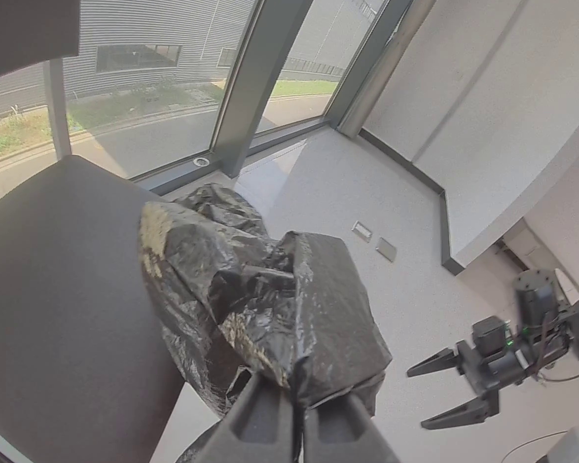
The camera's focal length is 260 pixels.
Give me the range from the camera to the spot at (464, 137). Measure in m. Somewhere near 2.032 meters.
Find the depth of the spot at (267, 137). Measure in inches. Close to 59.8 inches.
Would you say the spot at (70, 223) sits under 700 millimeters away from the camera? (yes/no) yes
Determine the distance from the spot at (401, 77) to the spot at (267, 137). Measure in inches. It's about 61.7 inches.
